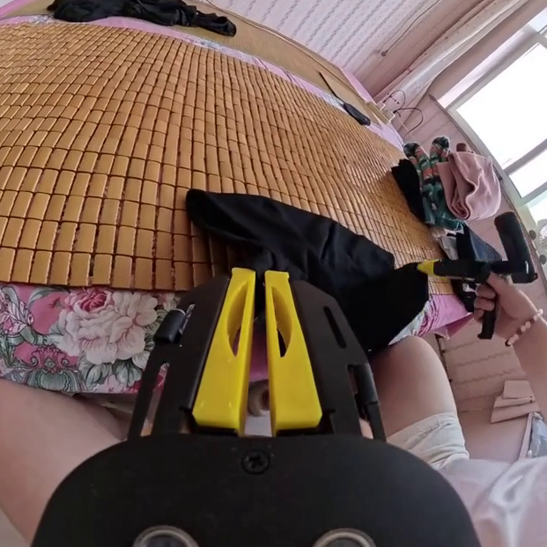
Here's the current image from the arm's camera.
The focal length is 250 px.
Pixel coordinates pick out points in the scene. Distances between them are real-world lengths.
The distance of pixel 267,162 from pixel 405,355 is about 45.8 centimeters.
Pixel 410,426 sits 30.8 centimeters from the camera.
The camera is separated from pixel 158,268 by 25.2 centimeters.
